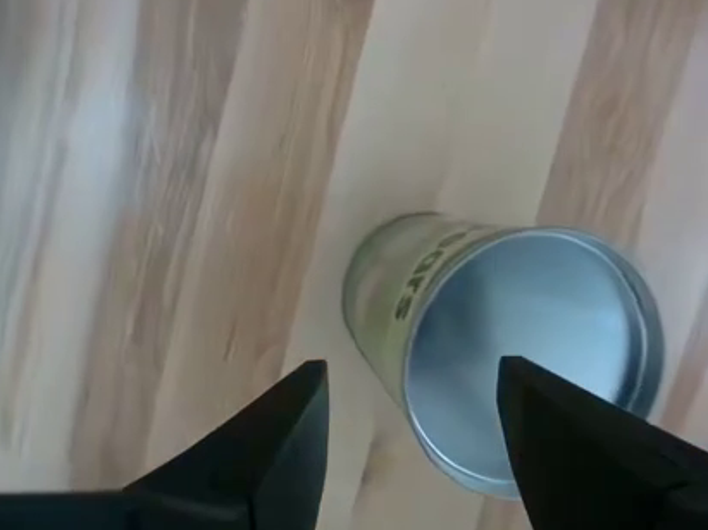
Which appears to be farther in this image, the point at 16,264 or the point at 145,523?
the point at 16,264

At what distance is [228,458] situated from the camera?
0.065 meters

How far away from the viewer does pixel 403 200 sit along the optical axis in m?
0.224

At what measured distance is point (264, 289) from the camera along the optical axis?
0.219 m

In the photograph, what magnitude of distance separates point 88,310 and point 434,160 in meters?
0.145

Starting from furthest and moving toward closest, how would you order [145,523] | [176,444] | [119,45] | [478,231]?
1. [176,444]
2. [119,45]
3. [478,231]
4. [145,523]

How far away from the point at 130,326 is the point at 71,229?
4.1 centimetres

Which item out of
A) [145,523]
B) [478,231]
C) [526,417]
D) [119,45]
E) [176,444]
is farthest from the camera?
[176,444]

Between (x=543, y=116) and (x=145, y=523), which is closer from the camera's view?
(x=145, y=523)

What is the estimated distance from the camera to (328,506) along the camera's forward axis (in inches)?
9.27

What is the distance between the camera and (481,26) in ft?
0.724

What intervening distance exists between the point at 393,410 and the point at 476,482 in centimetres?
10.3

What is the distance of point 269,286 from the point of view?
8.63 inches

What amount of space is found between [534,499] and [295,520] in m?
0.039

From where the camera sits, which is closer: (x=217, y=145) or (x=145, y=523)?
(x=145, y=523)

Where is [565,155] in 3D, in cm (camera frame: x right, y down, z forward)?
(8.9, -4.6, 23.4)

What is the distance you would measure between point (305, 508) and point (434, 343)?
63mm

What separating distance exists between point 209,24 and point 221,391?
138 mm

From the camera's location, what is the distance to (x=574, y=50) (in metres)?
0.228

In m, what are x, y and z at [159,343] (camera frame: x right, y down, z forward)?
(-0.075, 0.030, 0.214)

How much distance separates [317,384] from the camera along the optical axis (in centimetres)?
9.1

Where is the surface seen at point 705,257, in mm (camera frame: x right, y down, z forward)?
(161, -3, 253)

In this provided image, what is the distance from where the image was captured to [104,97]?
0.200 m
